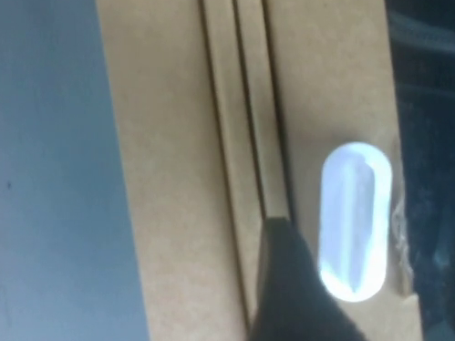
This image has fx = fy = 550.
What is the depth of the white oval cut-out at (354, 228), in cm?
13.9
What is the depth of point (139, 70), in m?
0.131
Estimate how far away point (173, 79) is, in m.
0.131
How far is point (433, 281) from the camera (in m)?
0.143
